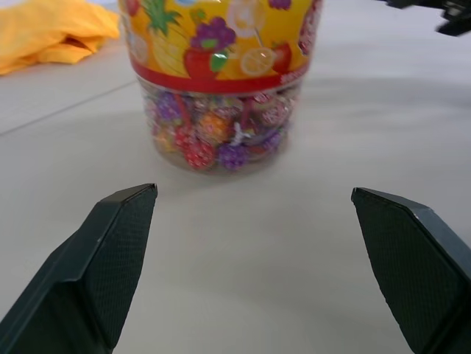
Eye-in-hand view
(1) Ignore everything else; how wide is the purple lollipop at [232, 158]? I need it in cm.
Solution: 2.1cm
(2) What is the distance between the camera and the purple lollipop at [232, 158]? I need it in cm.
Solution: 21.2cm
